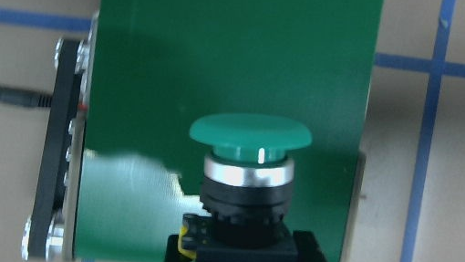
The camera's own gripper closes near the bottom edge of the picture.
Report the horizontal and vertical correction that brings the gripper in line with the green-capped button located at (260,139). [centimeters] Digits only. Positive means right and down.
+0.5, -4.9
